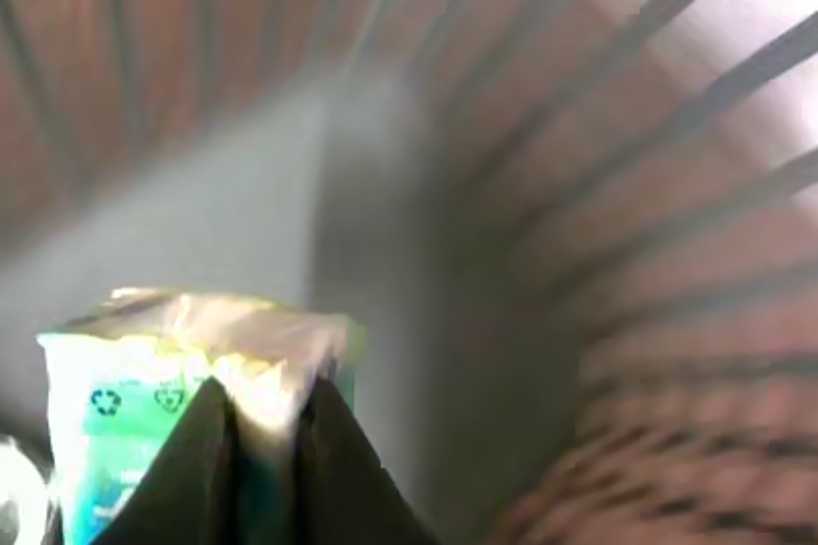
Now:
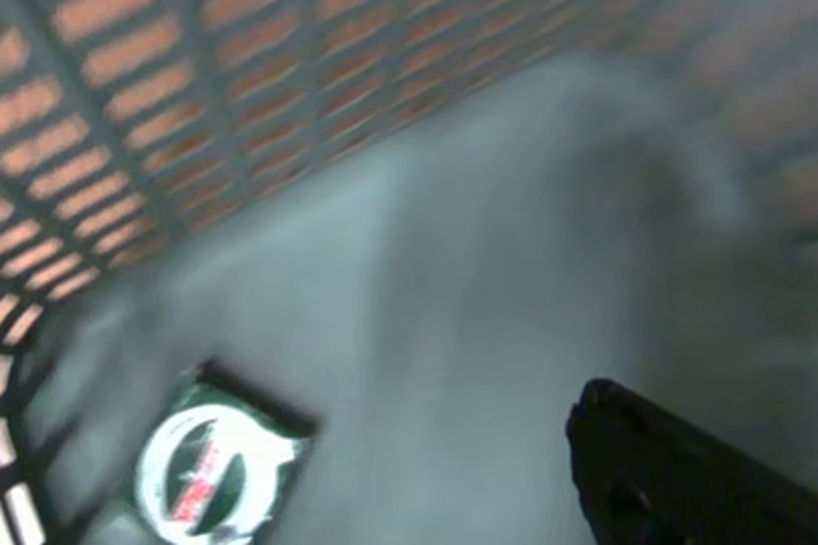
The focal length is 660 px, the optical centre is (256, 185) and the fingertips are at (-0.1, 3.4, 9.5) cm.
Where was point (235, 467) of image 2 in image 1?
[2, 519]
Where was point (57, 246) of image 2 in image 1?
out of view
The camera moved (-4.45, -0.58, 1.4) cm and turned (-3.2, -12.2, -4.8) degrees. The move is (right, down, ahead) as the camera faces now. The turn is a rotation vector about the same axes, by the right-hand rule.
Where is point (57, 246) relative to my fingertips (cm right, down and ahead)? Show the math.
Match in image 1: out of view, so can't triangulate
Depth ~ 25.8 cm
Right of the camera = (x - centre x) * depth / focal length = (57 - 256) * 25.8 / 660 = -7.8 cm
Down from the camera = (y - centre y) * depth / focal length = (246 - 185) * 25.8 / 660 = 2.4 cm
Offset = (right, down, depth) - fingertips = (-7.8, 2.4, 25.8) - (-0.1, 3.4, 9.5) = (-7.7, -1.0, 16.3) cm
Between the fingers? no
